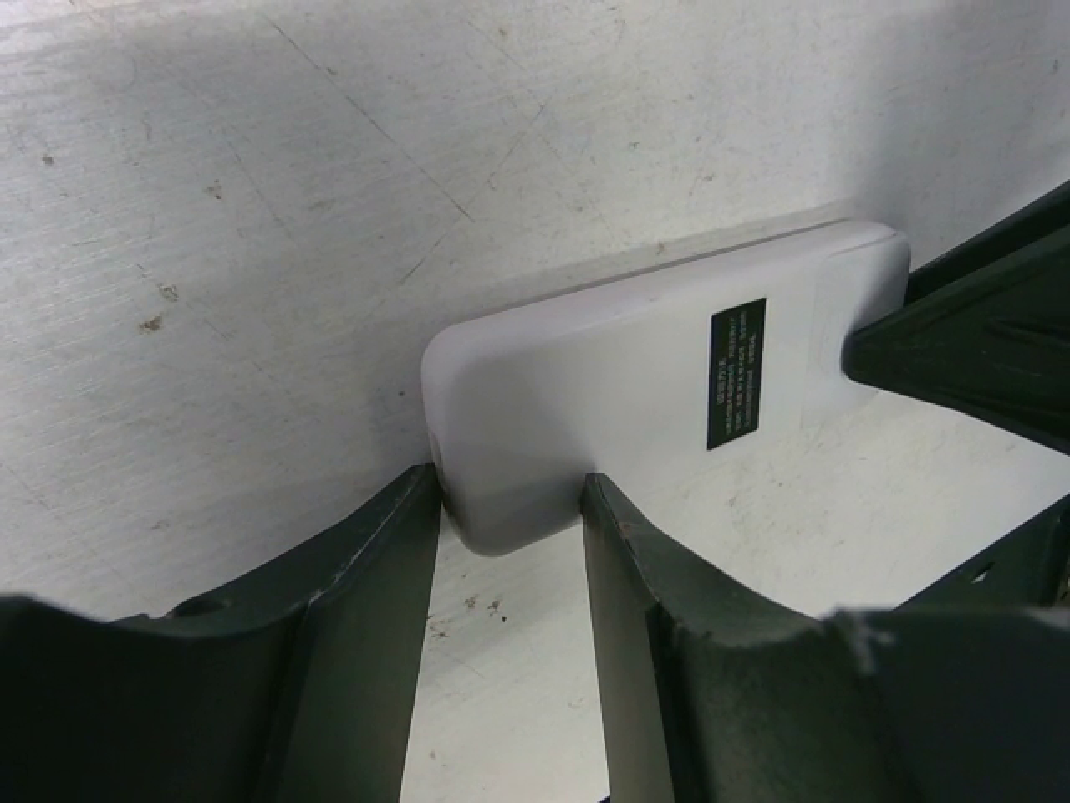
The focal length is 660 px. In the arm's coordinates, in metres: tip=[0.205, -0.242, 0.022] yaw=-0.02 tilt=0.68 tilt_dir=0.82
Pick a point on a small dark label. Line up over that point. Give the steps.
Small dark label: at (738, 330)
Spot straight below the gripper: (509, 484)
Gap right in the picture ≈ 0.054 m
Gap up in the picture ≈ 0.032 m
Picture right, in the arm's axes = (cos(yaw), sin(yaw)) = (cos(-0.02), sin(-0.02)) = (1.000, -0.020)
Picture up, in the arm's axes = (-sin(yaw), cos(yaw)) = (0.020, 1.000)
Move = gap right × picture right + gap up × picture up = 0.054 × (1.000, -0.020) + 0.032 × (0.020, 1.000) = (0.055, 0.031) m
Goal = tip + move = (0.205, -0.242) + (0.055, 0.031) = (0.260, -0.211) m
Distance to move = √(0.055² + 0.031²) = 0.063 m
Already lined up (within 0.02 m)? 0.063 ≥ 0.02, so no
